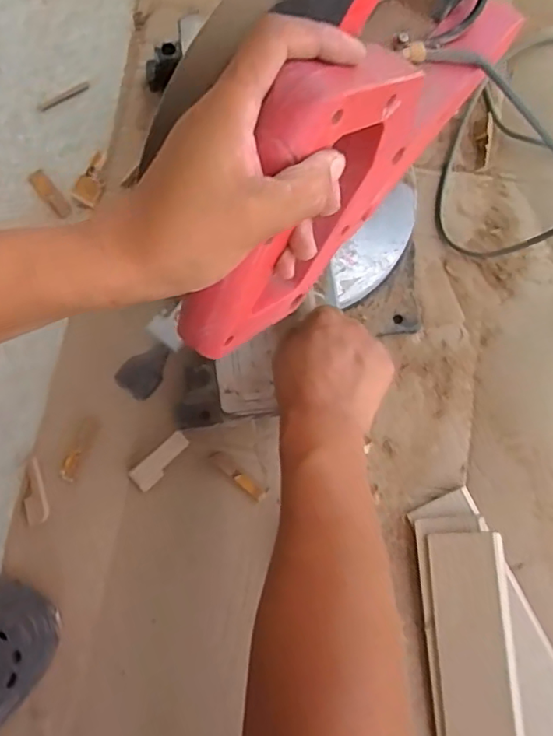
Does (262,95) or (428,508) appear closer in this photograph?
(262,95)

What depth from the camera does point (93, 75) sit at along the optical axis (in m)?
0.69

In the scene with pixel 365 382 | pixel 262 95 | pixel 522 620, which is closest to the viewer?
pixel 262 95

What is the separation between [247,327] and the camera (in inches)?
13.99

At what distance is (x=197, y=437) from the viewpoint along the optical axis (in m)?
0.60

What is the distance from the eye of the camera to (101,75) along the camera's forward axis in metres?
0.69

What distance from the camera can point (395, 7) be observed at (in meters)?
0.44

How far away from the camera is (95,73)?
2.274ft

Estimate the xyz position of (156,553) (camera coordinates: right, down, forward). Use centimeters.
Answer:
(-12.5, 19.3, 58.4)

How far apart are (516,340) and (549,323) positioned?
0.138 feet

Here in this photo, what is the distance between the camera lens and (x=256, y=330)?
37.0 centimetres

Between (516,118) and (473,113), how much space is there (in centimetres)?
4.8

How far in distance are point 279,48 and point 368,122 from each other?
2.48 inches

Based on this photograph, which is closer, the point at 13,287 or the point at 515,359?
the point at 13,287

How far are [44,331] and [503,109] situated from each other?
587mm

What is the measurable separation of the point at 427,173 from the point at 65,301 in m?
0.52

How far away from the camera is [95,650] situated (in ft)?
1.86

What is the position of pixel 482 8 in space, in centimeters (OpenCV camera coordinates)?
(15.6, -27.2, 42.6)

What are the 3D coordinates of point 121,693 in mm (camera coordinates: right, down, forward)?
(-153, 322, 557)

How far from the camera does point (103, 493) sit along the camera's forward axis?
23.40 inches

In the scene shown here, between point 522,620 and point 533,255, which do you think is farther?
point 533,255

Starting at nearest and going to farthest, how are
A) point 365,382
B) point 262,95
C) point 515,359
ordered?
1. point 262,95
2. point 365,382
3. point 515,359

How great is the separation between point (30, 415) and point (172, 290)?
41.1cm
